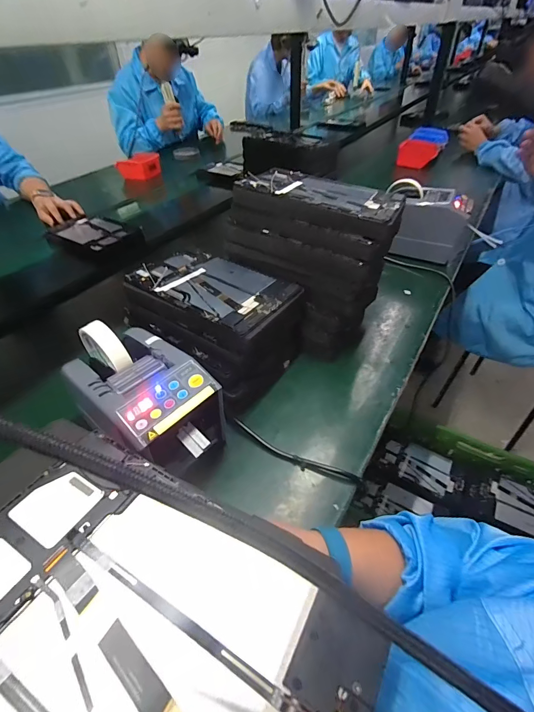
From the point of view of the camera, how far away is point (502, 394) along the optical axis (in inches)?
60.19

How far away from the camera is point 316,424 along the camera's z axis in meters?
0.491

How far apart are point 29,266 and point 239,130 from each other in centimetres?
128.7

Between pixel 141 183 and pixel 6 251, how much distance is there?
0.580 m

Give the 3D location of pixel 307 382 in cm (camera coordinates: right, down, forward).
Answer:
(6.5, 4.2, 55.8)

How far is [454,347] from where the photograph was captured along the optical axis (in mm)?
1245

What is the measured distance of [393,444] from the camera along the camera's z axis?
1074 millimetres

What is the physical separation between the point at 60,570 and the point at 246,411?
30.7 cm

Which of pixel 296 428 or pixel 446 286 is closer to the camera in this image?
pixel 296 428

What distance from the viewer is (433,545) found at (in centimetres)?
29.4

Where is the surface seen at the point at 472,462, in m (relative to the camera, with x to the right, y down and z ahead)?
(0.606, 0.315, 1.020)

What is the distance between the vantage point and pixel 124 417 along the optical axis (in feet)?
1.087

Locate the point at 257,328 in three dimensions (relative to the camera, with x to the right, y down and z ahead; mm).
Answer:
(-13, -36, 451)

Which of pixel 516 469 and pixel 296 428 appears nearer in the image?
pixel 296 428

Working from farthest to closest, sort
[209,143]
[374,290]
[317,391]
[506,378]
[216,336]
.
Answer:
[209,143]
[506,378]
[374,290]
[317,391]
[216,336]

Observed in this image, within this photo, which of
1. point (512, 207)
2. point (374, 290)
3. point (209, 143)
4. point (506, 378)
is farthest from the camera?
point (209, 143)

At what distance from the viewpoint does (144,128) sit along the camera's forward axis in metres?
1.460

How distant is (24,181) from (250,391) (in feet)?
3.883

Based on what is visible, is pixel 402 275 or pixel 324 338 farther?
pixel 402 275

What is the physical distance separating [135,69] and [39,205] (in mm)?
871

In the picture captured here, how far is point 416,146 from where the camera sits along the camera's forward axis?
4.341ft

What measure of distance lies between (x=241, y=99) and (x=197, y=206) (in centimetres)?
108.7

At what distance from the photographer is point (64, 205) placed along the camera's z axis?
0.988 m
